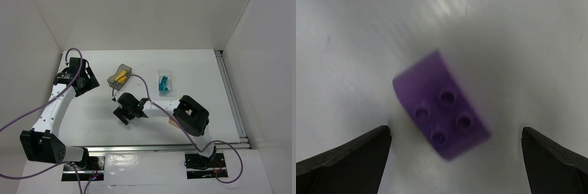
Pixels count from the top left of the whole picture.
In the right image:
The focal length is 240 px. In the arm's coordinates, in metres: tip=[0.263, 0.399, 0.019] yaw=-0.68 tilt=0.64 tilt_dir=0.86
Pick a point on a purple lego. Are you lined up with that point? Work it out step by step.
Purple lego: pixel (441, 111)
Spot straight below the gripper: (454, 131)
Error right in the image ≈ -0.007 m
Error up in the image ≈ 0.017 m
Image right, in the arm's axes = (cos(yaw), sin(yaw)) = (cos(-0.68), sin(-0.68)) = (0.778, -0.629)
Image up, in the arm's axes = (-sin(yaw), cos(yaw)) = (0.629, 0.778)
Move = error right × image right + error up × image up = -0.007 × (0.778, -0.629) + 0.017 × (0.629, 0.778) = (0.005, 0.018) m
Goal = tip + move = (0.263, 0.399) + (0.005, 0.018) = (0.268, 0.417) m
Distance to move = √(0.005² + 0.018²) = 0.019 m
Lined up (within 0.02 m)? 0.019 < 0.02, so yes
